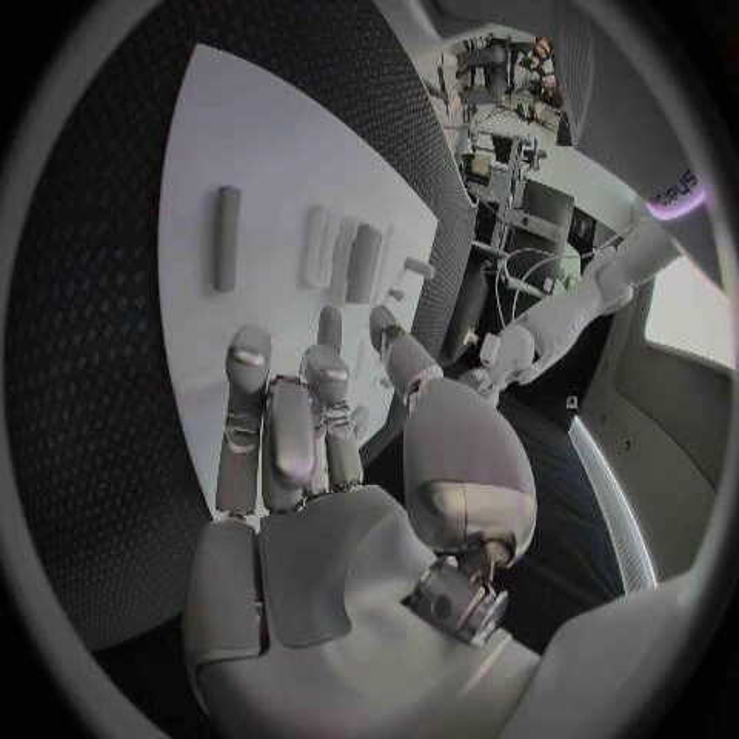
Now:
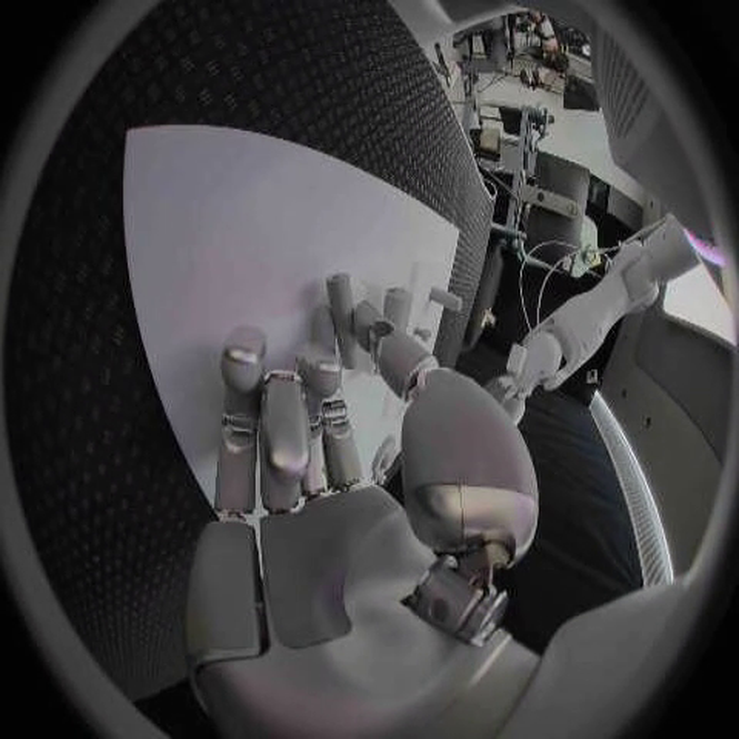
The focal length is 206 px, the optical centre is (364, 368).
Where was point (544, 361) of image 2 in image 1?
[517, 351]
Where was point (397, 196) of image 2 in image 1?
[377, 159]
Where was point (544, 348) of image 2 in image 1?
[517, 340]
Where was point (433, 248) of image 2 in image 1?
[410, 222]
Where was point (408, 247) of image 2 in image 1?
[385, 207]
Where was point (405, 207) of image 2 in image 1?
[384, 171]
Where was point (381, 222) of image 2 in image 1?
[361, 174]
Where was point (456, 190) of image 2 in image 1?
[436, 181]
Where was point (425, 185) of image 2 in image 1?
[404, 164]
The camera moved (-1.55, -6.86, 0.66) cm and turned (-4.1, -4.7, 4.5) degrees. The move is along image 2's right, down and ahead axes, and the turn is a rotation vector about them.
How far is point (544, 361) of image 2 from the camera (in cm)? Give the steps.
Same point in image 1: (517, 351)
Lens distortion: too large to triangulate
Depth ≈ 31.8 cm
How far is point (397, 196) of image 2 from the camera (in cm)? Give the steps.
Same point in image 1: (377, 159)
Lens distortion: too large to triangulate
Depth ≈ 15.2 cm
